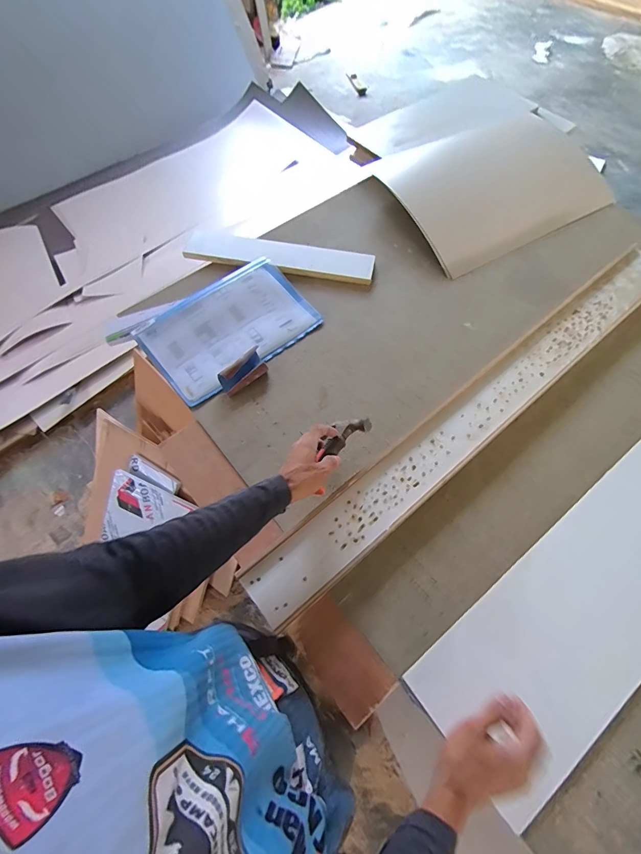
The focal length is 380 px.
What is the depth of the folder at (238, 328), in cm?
83.1
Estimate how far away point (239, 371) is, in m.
0.755
